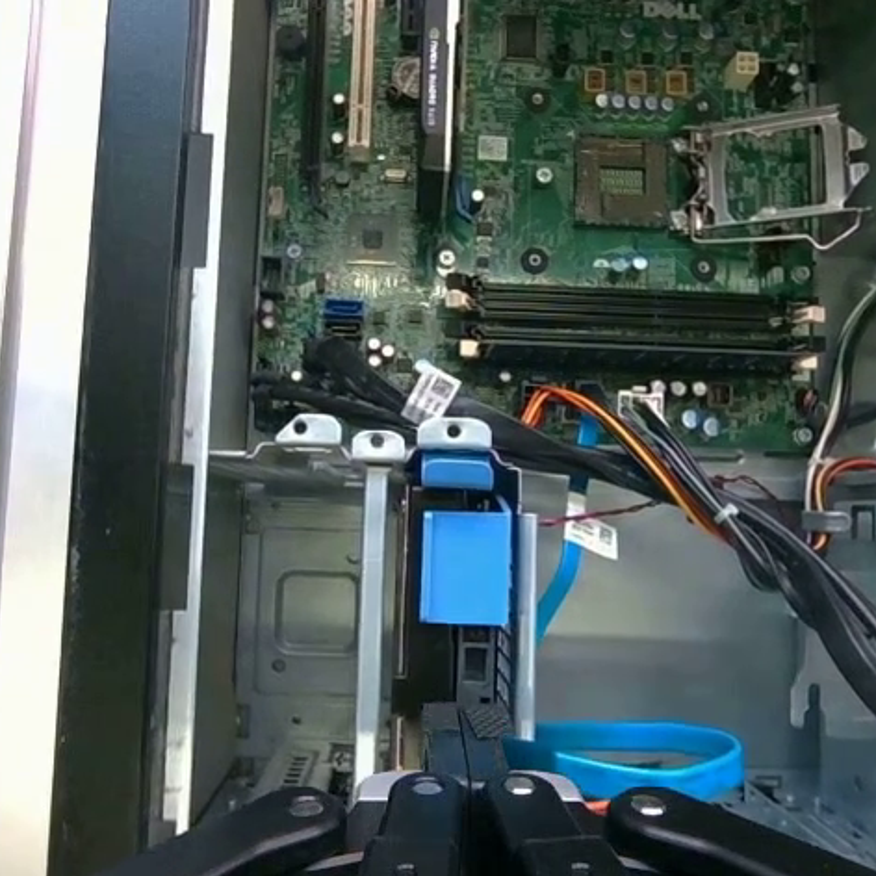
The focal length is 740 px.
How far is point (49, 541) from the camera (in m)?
0.325
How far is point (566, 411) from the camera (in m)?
0.292
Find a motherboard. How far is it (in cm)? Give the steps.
Position in the image: (485, 175)
Opposite edges: (264, 226), (806, 226)
Apparent size = 806 - 264 = 542 px
Actual size ≈ 23.5 cm
Distance = focal length * actual size / apparent size = 740 * 23.5 / 542 = 32.1 cm
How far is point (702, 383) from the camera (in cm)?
30.9
